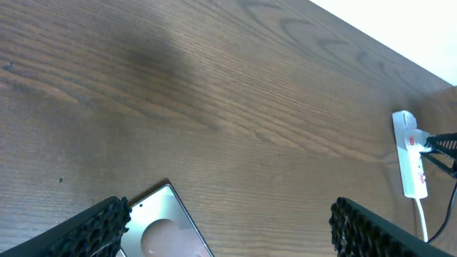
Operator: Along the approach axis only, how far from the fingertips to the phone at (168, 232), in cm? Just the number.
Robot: 12.2
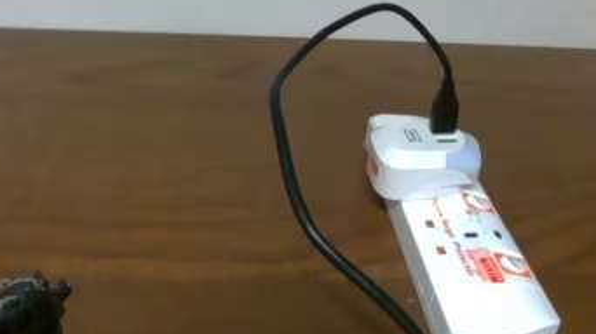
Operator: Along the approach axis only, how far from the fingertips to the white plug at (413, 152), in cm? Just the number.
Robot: 23.8
